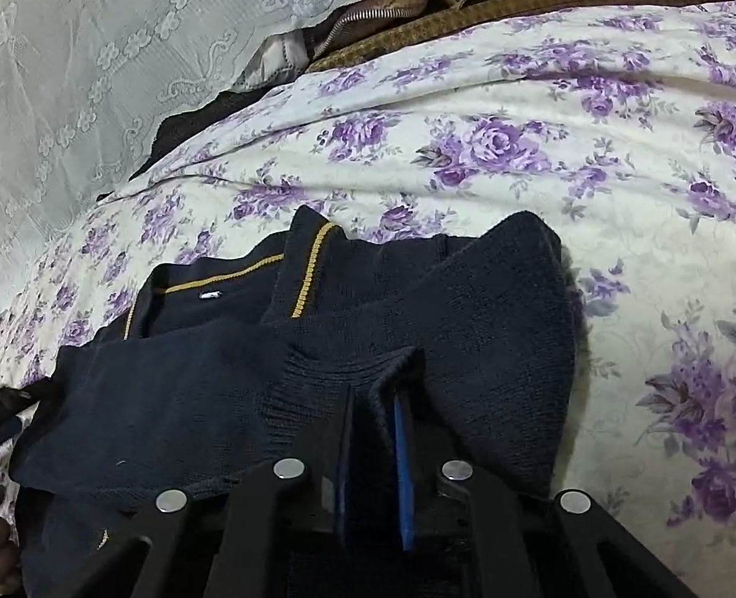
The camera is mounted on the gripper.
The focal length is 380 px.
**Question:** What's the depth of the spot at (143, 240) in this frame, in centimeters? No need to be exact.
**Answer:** approx. 33 centimeters

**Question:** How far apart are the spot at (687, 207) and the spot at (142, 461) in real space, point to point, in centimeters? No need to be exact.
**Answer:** approx. 24 centimeters

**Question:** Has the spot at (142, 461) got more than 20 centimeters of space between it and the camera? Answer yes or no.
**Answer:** no

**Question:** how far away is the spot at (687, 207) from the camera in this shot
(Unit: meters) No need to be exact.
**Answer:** approx. 0.10 meters

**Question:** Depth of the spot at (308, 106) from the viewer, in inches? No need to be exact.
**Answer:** approx. 11 inches

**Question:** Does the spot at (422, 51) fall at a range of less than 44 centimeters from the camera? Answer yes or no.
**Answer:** yes

